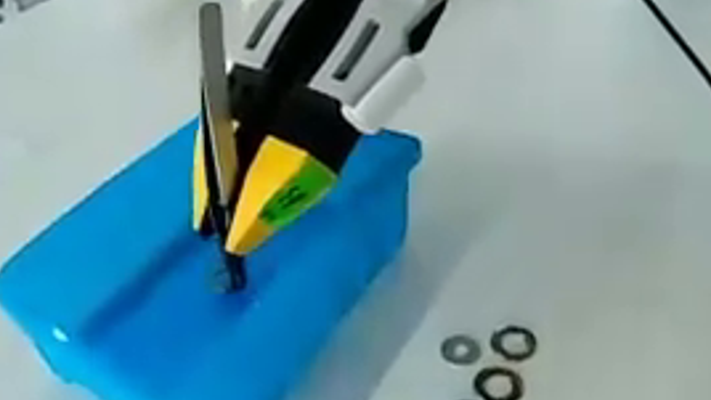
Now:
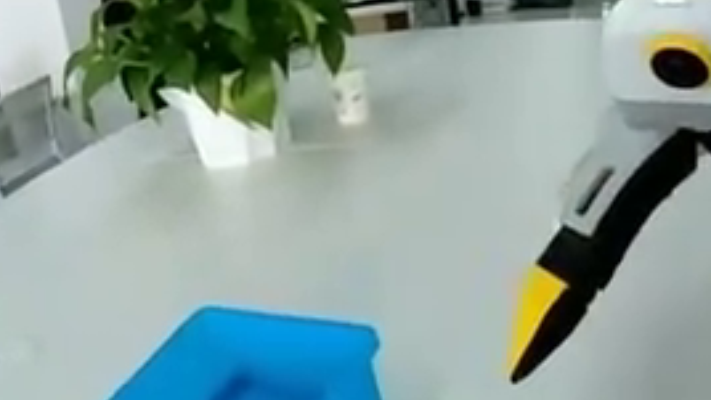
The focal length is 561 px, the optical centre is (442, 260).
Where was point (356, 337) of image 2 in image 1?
[397, 146]
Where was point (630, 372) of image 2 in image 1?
[670, 252]
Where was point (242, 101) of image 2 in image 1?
out of view
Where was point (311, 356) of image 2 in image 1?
hidden
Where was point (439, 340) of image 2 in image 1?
[473, 180]
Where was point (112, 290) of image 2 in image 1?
[125, 93]
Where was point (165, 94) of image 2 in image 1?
out of view
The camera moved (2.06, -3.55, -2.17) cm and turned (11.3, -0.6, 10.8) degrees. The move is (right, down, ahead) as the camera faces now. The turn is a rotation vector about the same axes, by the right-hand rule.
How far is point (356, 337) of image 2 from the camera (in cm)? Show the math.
Same point in image 1: (397, 146)
Lens distortion: small
Corrected for the turn = (397, 146) rotated by (-11.3, 0.6, -10.8) degrees = (394, 267)
Disparity in y = 267 − 337 = -70 px
Pixels from centre = 267 − 260 = 7 px
Depth = (focal length × move down − pixels from centre × move ahead) / disparity = (561 × (-3.55) − 7 × (-2.17)) / (-70) = (-1991.55 − (-15.19)) / (-70) = -1976.36 / (-70) = 28.2 cm
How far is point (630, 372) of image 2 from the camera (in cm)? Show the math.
Same point in image 1: (670, 252)
Lens distortion: too large to triangulate
Estimated depth ≈ 30.0 cm
